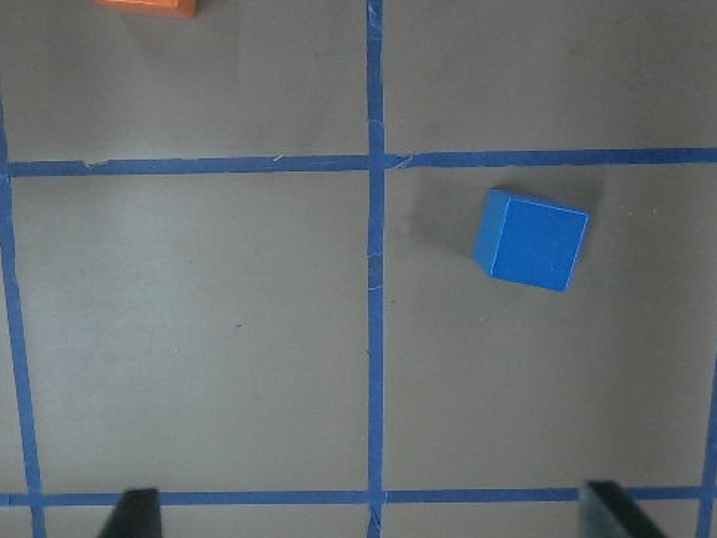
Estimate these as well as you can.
[request] Shift needed to aim at the blue block, excluding any forward motion (m)?
[reply] Right 0.113 meters / up 0.039 meters
[request] how far till the fingertips are even with the blue block
[m]
[reply] Approx. 0.248 meters
